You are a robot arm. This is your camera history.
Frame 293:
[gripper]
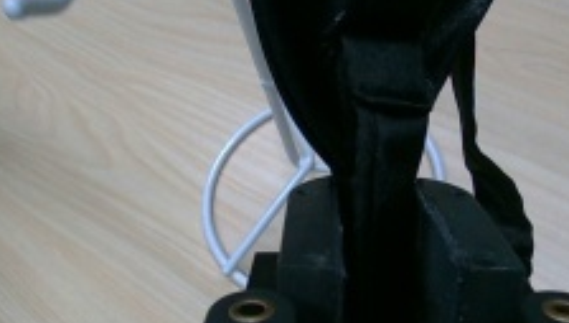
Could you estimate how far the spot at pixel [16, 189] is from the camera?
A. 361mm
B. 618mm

A

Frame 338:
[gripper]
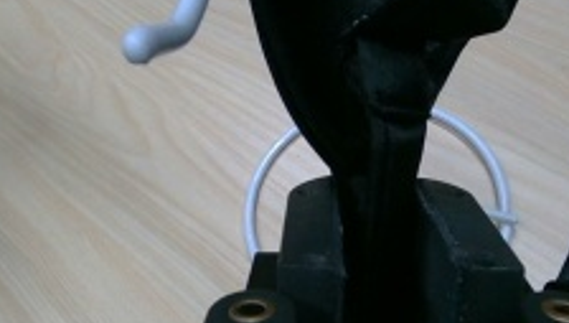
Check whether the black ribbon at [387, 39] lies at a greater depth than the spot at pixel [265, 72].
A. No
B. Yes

A

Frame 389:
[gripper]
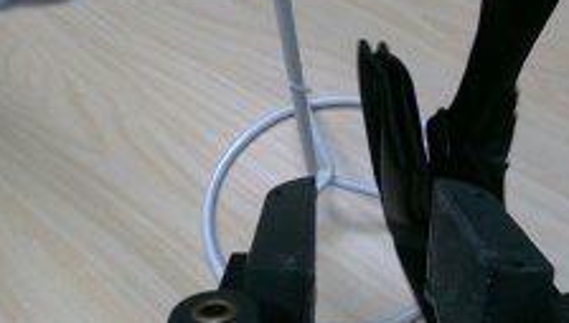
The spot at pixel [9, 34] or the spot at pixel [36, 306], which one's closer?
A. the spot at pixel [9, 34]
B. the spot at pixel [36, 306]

B

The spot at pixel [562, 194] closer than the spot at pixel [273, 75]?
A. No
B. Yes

B

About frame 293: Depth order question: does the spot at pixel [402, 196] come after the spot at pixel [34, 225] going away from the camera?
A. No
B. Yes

A

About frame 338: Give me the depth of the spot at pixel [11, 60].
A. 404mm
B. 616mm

A

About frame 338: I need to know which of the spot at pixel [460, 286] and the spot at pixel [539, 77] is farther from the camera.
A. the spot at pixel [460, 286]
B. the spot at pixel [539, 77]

B

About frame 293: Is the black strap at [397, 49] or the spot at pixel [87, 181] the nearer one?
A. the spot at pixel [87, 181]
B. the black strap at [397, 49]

B

